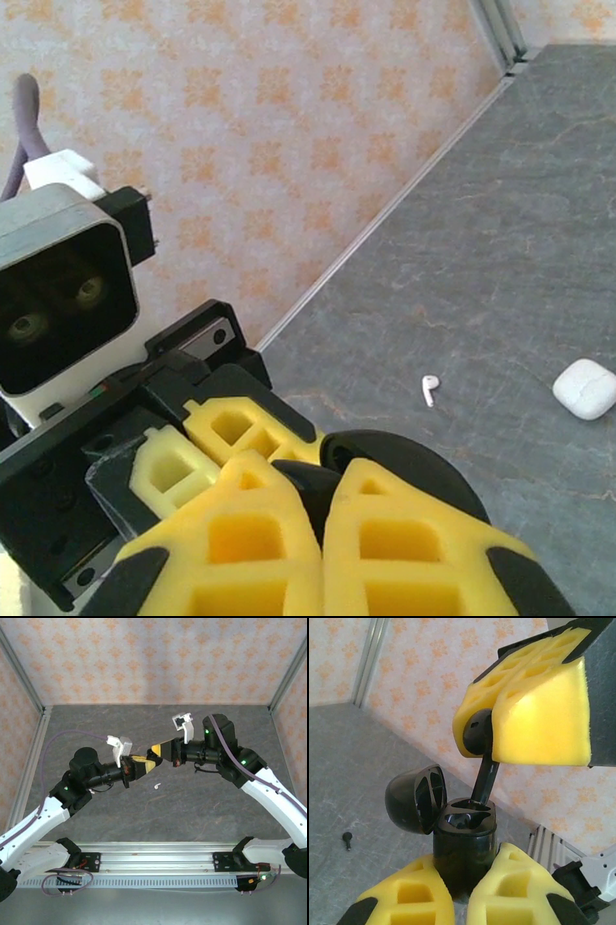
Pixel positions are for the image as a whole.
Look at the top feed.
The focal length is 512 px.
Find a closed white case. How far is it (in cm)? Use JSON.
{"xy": [589, 388], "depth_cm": 41.2}
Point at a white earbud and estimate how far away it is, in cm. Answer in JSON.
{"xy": [429, 388], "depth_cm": 52.3}
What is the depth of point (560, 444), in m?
0.421
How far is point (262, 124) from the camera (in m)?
0.688
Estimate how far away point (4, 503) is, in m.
0.140
